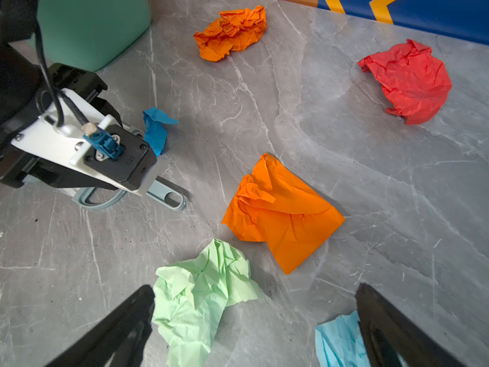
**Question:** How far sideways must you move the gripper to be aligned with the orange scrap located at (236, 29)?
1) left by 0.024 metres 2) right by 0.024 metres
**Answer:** 1

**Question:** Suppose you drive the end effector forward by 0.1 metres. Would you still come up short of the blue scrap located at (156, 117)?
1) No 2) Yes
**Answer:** 2

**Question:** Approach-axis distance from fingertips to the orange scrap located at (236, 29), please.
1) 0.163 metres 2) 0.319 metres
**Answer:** 2

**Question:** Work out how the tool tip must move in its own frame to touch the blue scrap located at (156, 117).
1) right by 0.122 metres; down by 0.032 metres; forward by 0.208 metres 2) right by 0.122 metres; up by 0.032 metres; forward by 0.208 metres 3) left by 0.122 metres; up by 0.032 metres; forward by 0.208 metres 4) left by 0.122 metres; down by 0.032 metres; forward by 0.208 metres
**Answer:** 3

